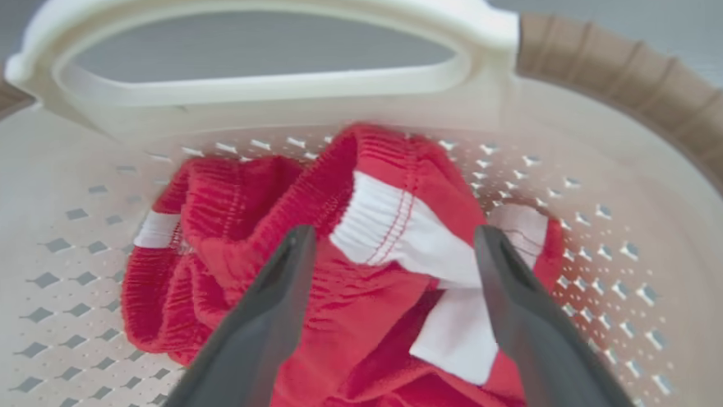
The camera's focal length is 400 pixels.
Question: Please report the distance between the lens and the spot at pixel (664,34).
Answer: 25 cm

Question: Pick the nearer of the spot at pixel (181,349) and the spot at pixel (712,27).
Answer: the spot at pixel (181,349)

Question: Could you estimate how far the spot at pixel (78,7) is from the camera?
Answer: 8 cm

